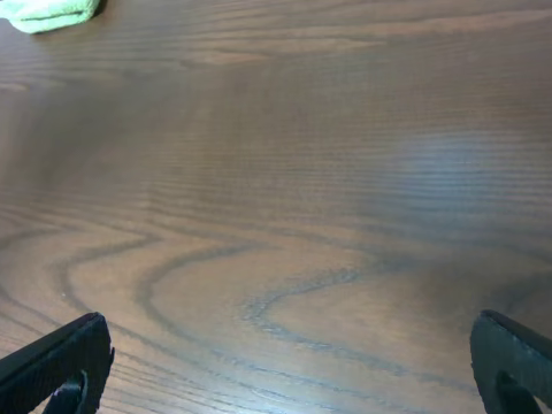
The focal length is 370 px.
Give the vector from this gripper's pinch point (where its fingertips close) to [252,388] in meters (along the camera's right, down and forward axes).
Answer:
(-0.016, 0.078, 0.136)

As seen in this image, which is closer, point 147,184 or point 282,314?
point 282,314

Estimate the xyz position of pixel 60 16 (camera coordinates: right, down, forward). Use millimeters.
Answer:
(-285, -252, 494)

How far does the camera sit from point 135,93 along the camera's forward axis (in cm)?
39.1

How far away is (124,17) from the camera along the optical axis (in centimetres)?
46.0

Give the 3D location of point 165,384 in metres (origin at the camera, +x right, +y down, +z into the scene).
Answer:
(-0.075, 0.120, 0.253)

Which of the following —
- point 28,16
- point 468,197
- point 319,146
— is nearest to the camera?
point 468,197

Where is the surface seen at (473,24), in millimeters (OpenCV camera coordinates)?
(148, -137, 274)

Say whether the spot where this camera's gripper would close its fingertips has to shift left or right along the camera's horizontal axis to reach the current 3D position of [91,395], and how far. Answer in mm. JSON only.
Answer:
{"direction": "left", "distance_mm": 45}

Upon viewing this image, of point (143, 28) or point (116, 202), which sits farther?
point (143, 28)

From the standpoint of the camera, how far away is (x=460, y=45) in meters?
0.271

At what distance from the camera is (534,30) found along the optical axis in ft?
0.834

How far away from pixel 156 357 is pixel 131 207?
0.430 feet

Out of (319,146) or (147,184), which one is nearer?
(319,146)

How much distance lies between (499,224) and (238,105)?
22.4 cm

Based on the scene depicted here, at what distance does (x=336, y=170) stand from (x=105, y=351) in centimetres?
20.3

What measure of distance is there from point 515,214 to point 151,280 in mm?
255

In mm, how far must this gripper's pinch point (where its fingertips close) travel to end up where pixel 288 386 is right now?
149

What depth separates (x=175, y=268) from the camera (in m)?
0.287

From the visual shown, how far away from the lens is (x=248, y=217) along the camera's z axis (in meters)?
0.280

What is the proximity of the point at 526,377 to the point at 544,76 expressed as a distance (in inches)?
9.47

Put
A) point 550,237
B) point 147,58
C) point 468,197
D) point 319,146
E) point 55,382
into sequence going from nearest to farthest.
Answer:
1. point 55,382
2. point 550,237
3. point 468,197
4. point 319,146
5. point 147,58

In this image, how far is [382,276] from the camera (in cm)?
22.8

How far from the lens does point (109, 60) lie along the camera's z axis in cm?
43.4

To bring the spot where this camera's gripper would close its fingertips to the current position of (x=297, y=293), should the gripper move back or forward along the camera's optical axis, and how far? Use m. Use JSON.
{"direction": "forward", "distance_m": 0.149}

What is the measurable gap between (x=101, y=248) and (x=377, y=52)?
28.3cm

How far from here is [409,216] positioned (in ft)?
0.775
